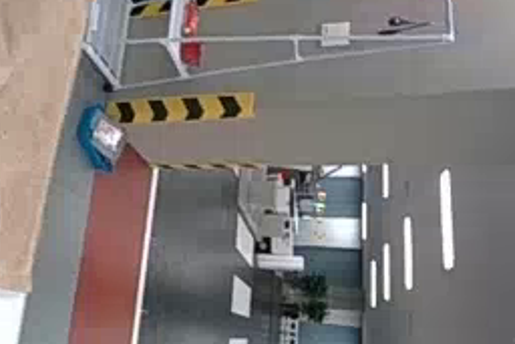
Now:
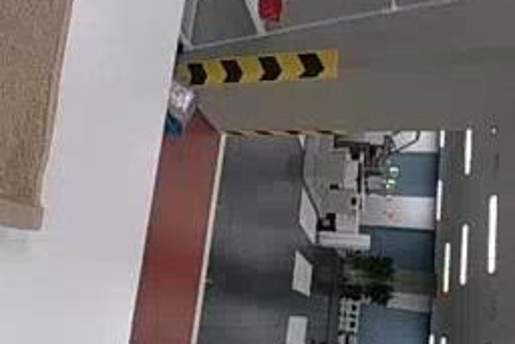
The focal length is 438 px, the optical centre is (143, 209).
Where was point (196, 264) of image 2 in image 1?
[131, 295]
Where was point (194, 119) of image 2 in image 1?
[124, 155]
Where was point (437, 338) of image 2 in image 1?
out of view
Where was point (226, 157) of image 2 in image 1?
[160, 190]
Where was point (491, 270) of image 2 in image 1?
[409, 286]
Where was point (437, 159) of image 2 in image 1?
[360, 183]
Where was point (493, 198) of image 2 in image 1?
[407, 219]
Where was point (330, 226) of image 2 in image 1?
[267, 249]
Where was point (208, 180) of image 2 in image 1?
[141, 211]
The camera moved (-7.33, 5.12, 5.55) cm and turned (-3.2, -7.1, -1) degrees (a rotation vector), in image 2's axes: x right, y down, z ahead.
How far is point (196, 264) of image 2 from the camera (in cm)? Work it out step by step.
Match in image 1: (131, 295)
Lens distortion: small
With the camera's turn undone = (131, 295) rotated by (3.2, 7.1, 1) degrees = (184, 270)
Shift in x = 184 - 196 = -12 px
Pixels from centre = 184 - 143 = 41 px
Depth = (focal length × move right - pixels from centre × move ahead) / shift = (438 × (-7.33) - 41 × 5.55) / (-12) = (-3210.54 - 227.55) / (-12) = -3438.09 / (-12) = 286.5 cm
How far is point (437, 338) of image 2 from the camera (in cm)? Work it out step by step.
Match in image 1: out of view, so can't triangulate
Estimated depth ≈ 1097.8 cm
